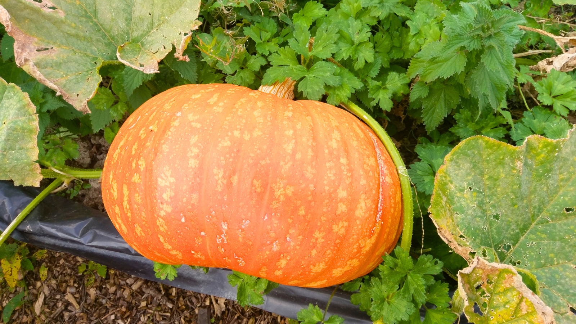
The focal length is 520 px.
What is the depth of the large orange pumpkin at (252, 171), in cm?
57.7
